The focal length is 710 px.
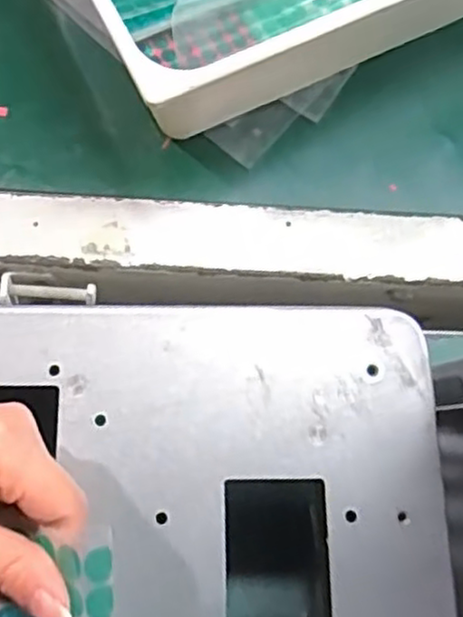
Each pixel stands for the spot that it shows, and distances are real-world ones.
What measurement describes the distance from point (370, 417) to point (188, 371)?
0.272 feet

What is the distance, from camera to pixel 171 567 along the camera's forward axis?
1.012 ft

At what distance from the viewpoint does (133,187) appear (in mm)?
465

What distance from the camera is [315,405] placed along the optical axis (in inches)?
12.88

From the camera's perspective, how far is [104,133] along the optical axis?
480 millimetres

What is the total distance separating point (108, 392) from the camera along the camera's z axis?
1.045 feet

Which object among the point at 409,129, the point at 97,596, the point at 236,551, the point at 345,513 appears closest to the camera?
the point at 97,596

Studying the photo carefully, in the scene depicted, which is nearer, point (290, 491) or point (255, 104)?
point (290, 491)

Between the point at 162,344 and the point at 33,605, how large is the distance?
0.371ft

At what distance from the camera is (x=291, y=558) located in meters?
0.444

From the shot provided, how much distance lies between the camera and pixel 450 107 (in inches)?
19.96

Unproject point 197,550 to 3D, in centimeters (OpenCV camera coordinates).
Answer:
(-1.4, 9.8, 31.0)

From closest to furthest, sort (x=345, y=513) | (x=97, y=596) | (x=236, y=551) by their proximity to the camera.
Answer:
(x=97, y=596)
(x=345, y=513)
(x=236, y=551)

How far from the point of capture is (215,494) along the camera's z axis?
313mm

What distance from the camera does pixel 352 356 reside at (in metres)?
0.331

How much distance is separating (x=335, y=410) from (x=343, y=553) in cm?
5.7

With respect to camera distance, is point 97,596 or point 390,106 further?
point 390,106

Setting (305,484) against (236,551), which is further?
(236,551)

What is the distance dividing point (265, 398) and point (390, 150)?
0.247 m

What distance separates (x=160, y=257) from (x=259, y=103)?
13.0cm

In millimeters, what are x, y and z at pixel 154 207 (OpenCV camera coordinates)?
(-52, -68, 465)

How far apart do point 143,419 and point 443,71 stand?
35.8cm

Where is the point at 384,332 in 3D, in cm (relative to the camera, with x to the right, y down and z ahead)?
(7.0, 0.9, 33.4)
